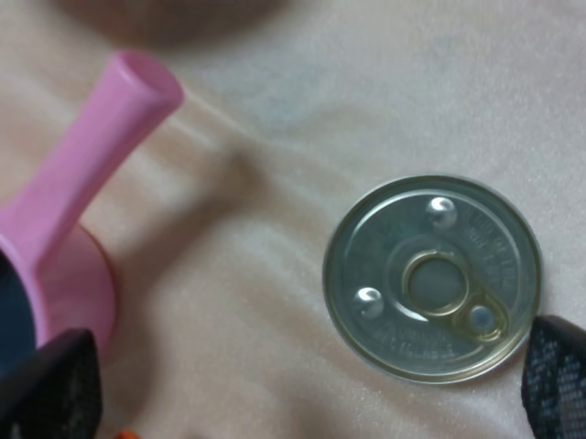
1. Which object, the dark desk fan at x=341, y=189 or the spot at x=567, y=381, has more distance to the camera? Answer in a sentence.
There isn't a dark desk fan in this view.
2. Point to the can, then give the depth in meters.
x=430, y=279, 0.17 m
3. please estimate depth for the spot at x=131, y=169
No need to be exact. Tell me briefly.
Maybe 0.22 m.
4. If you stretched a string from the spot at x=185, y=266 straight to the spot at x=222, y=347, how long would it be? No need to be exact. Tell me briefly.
About 0.03 m, straight-line.
